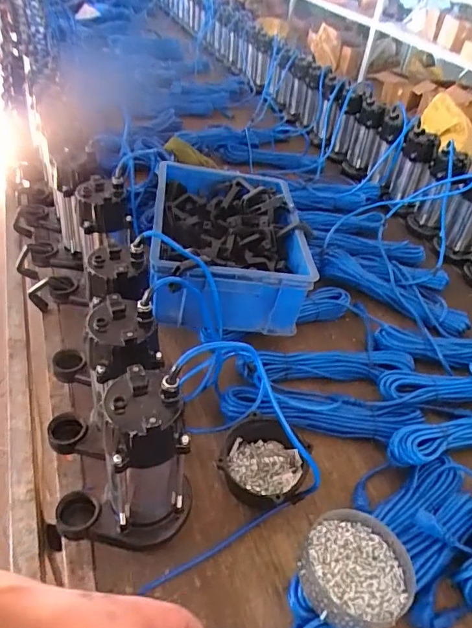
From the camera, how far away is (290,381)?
91.0 centimetres

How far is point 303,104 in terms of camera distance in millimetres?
2019

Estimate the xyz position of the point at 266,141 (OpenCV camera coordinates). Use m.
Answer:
(0.116, -0.662, 1.837)

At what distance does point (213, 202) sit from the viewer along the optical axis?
105.5 cm

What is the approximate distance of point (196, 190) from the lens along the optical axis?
3.760 ft

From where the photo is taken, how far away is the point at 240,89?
210.4 centimetres

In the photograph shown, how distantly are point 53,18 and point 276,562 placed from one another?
2454 millimetres

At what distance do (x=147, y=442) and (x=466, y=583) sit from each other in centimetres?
47.0

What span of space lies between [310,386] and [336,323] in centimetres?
20.6

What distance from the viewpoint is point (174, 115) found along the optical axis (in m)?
1.85

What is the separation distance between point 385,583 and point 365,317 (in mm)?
558

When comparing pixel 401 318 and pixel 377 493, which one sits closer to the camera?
pixel 377 493

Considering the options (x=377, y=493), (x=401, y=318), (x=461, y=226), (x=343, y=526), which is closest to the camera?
(x=343, y=526)

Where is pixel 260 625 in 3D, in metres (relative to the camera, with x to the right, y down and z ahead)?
(0.031, 0.398, 0.610)

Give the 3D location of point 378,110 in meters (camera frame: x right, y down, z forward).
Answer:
(0.478, -0.682, 1.603)

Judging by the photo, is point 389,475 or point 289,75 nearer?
point 389,475

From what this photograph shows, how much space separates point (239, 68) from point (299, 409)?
6.864 feet

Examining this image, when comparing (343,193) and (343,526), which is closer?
(343,526)

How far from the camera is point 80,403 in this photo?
809 mm

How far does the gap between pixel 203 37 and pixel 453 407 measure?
2.27 meters

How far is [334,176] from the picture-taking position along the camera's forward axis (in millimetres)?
1710

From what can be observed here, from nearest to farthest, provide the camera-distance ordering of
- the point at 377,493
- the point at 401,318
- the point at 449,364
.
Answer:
the point at 377,493 < the point at 449,364 < the point at 401,318

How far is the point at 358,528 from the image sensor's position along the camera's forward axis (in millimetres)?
640
